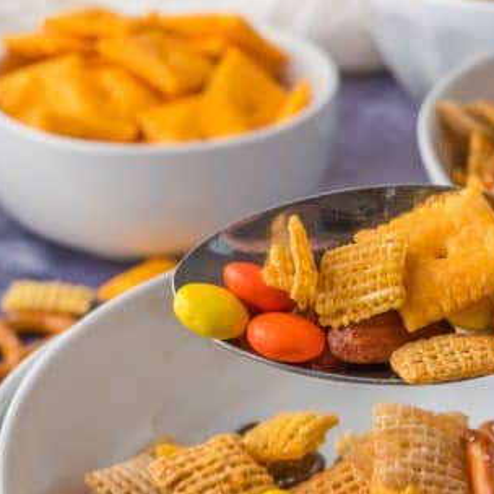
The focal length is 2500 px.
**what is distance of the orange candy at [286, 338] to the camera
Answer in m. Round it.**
roughly 0.60 metres

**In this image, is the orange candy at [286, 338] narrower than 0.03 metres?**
yep

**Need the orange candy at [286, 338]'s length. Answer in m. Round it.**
roughly 0.02 metres

